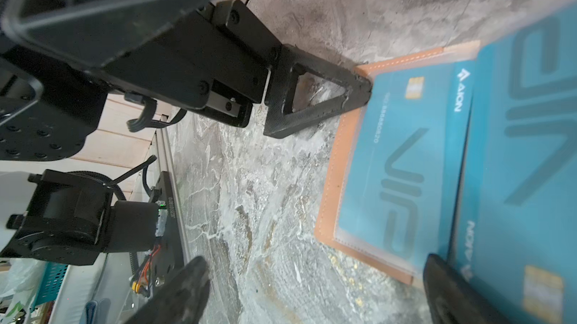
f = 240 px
* **move to the tan cover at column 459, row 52 in tool frame:** 7 cm to the right / 7 cm up / 5 cm forward
